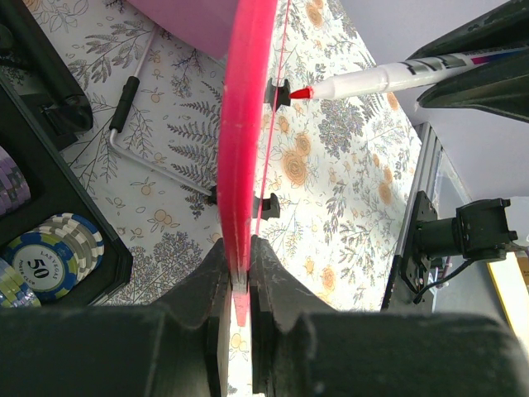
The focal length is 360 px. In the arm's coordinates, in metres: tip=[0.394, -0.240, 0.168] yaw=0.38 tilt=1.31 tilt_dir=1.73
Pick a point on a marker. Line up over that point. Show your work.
Marker: pixel (390, 78)
Spot straight below the gripper: (110, 282)
Gap right in the image ≈ 0.010 m
Gap up in the image ≈ 0.050 m
Image right, in the arm's axes = (cos(yaw), sin(yaw)) = (cos(0.38), sin(0.38)) = (0.929, 0.371)
Image up, in the arm's axes = (-sin(yaw), cos(yaw)) = (-0.371, 0.929)
Move = gap right × image right + gap up × image up = 0.010 × (0.929, 0.371) + 0.050 × (-0.371, 0.929) = (-0.009, 0.050) m
New position = tip + move = (0.394, -0.240) + (-0.009, 0.050) = (0.385, -0.190) m
Distance to move = √((-0.009)² + 0.050²) = 0.051 m
Lined up before the move (within 0.02 m)? 0.051 ≥ 0.02, so no
